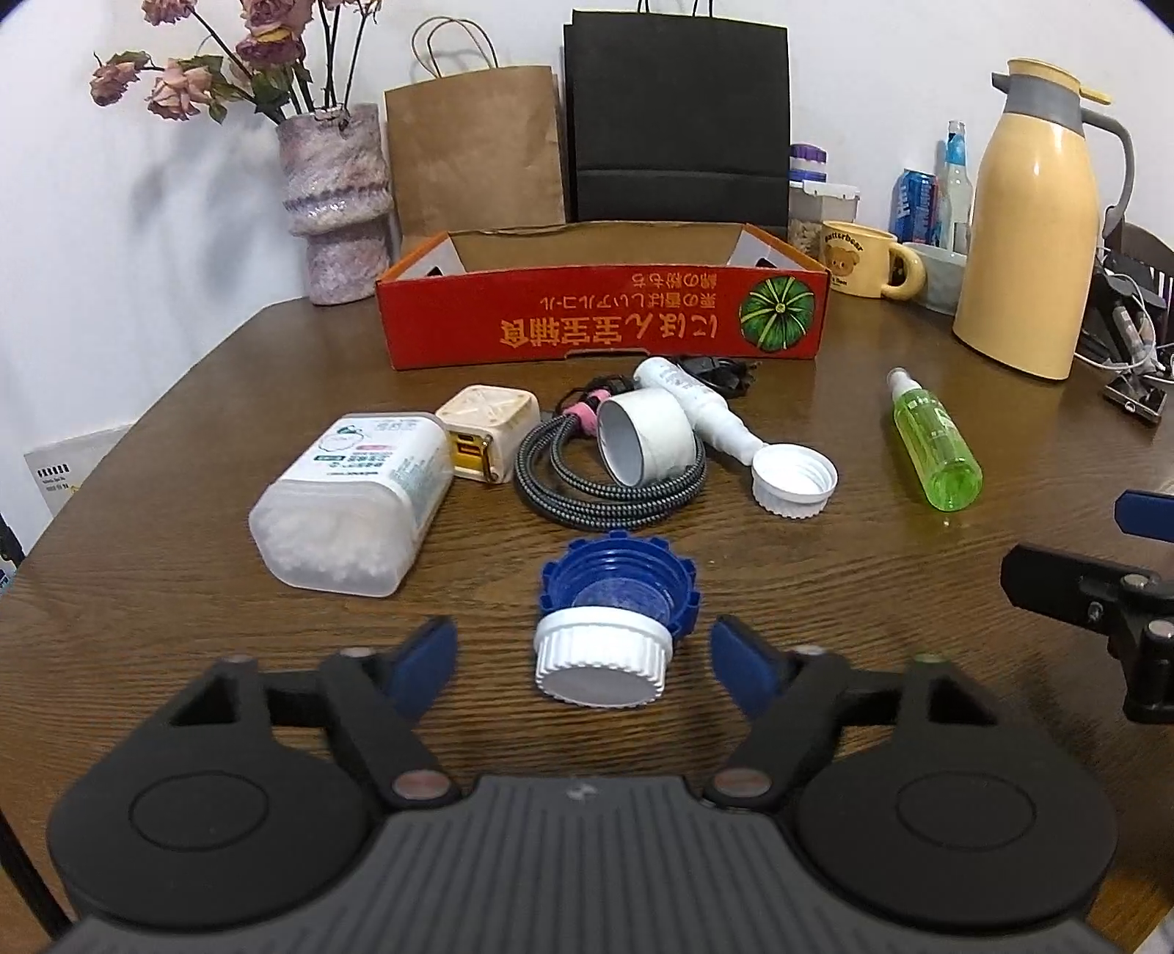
Q: For my lab report, what is the width of the white cap near (601, 657)? Tell me briefly.
A: Around 3.7 cm, I'd say.
Q: If I'm looking through this camera, how far away is the black paper bag near (679, 107)? Answer in a sentence.
A: It's about 49.8 cm away.
Q: Which is closer to the camera if you compare the blue lid near (621, 571) and the white cap near (601, 657)? Tell me briefly.
A: The white cap, it seems.
